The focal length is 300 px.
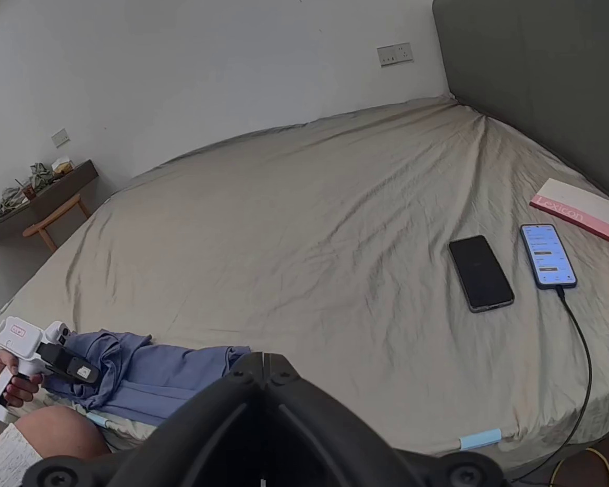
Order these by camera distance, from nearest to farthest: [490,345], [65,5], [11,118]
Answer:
[490,345]
[65,5]
[11,118]

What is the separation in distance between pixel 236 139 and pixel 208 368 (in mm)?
1389

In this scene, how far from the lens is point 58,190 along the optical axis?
1.357m

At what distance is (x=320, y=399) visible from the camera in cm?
7.6

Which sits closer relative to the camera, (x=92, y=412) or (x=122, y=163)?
(x=92, y=412)

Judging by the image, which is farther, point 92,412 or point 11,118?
point 11,118

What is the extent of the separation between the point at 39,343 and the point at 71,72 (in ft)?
6.061

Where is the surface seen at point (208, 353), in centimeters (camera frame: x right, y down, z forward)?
(-14.4, 17.2, 42.3)

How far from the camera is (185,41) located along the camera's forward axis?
1.226 metres

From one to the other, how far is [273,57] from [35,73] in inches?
66.73

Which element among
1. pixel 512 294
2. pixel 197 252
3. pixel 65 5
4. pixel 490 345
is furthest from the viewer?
pixel 65 5

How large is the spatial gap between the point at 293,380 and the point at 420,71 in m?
1.629

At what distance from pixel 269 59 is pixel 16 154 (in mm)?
2219

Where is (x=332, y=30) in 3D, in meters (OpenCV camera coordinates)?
(0.174, -1.022, 1.200)

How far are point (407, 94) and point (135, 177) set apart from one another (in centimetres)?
170.7

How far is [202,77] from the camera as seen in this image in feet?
4.431

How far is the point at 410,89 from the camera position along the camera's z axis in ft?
4.436

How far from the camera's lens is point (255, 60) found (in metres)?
1.303

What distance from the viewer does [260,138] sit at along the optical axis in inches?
57.35

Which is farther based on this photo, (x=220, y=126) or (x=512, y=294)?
(x=220, y=126)

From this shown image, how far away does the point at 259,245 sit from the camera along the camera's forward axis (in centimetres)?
67.6

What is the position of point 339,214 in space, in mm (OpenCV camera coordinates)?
(82, -69, 697)

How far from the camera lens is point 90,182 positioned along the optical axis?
1674 millimetres
